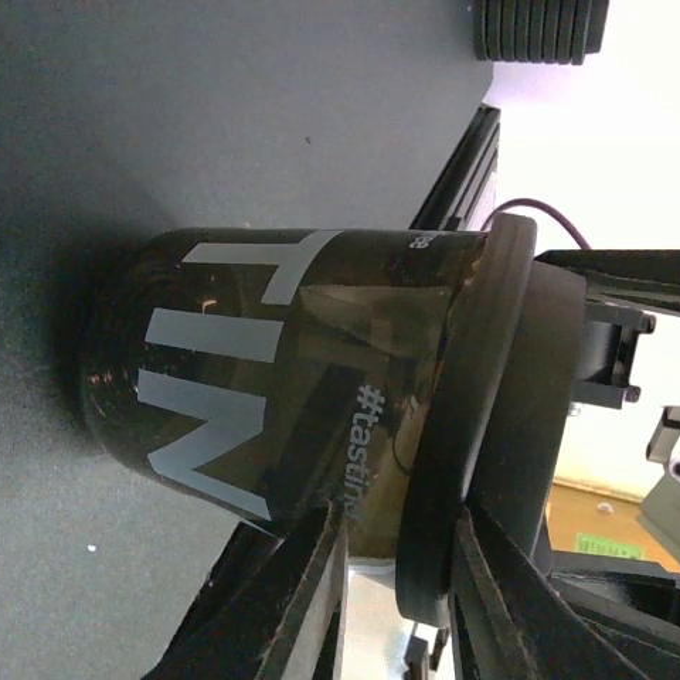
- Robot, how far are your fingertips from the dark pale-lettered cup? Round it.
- 4 cm
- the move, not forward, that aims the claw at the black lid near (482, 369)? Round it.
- Right 1 cm, then up 3 cm
